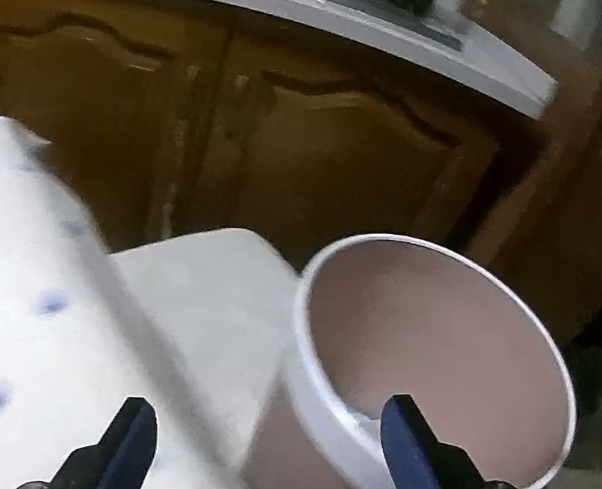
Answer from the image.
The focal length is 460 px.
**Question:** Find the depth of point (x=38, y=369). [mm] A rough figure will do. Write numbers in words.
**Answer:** one hundred ninety-two millimetres

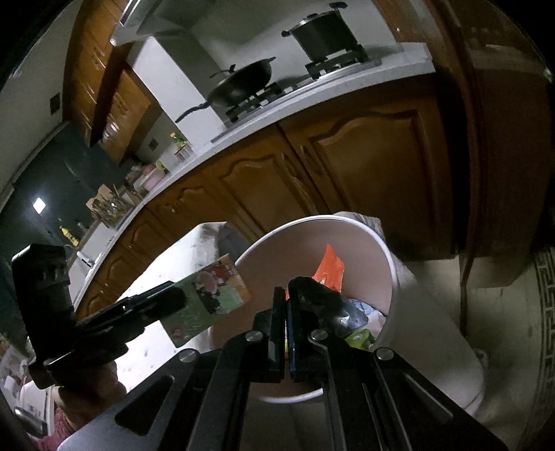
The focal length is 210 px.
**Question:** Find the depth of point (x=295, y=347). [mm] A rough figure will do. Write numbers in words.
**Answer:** seventy-six millimetres

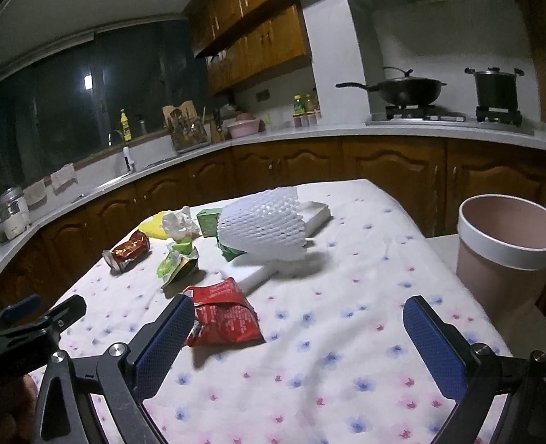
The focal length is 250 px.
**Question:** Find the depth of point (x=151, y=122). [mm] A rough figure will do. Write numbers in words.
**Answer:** one thousand eight hundred forty-seven millimetres

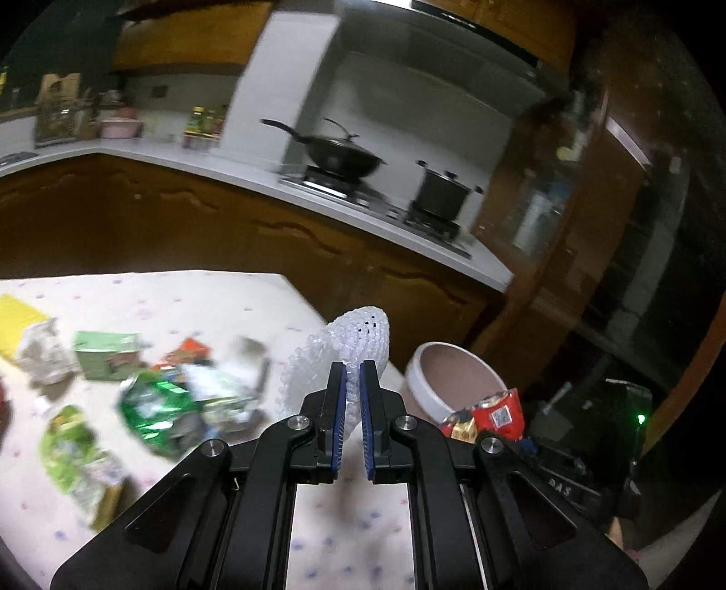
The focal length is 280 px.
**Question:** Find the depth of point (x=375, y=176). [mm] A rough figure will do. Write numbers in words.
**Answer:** one thousand two hundred eighty-three millimetres

